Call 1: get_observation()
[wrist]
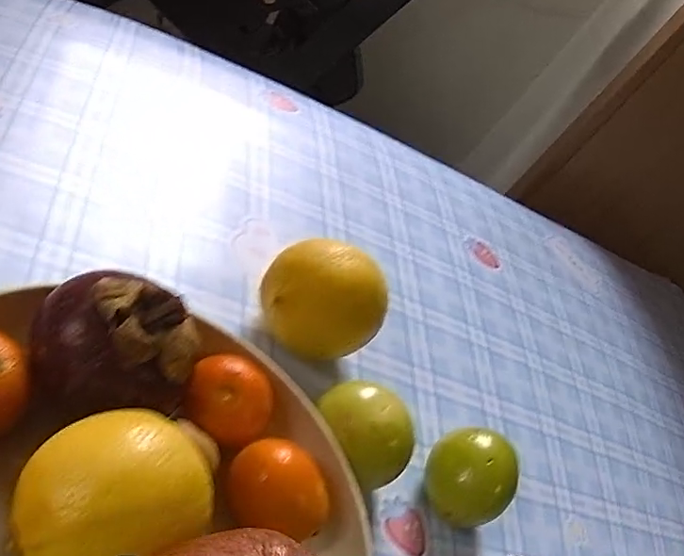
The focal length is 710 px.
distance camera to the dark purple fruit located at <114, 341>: 21.7 centimeters
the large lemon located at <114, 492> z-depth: 18.4 centimeters
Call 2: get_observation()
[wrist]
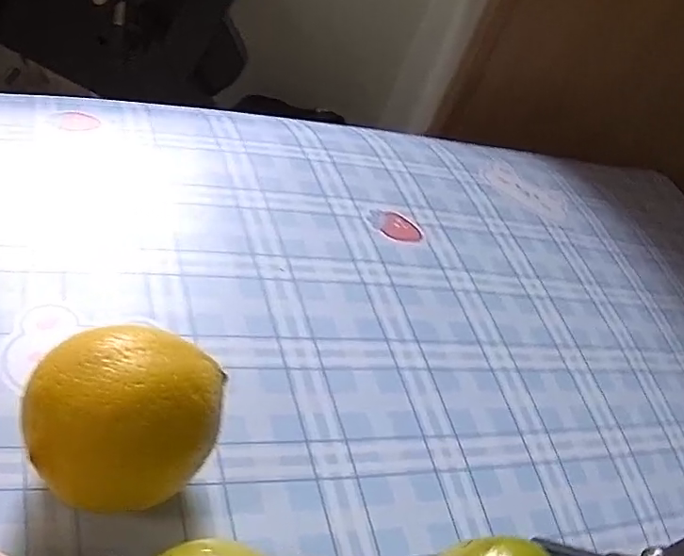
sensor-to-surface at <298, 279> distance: 31.9 centimeters
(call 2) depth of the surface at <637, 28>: 54.5 centimeters
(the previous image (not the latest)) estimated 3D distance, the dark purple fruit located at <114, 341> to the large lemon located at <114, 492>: 5.3 centimeters
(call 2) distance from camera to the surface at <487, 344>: 33.3 centimeters
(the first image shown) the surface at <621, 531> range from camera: 40.7 centimeters
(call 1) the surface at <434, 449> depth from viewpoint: 32.4 centimeters
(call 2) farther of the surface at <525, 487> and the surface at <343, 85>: the surface at <343, 85>
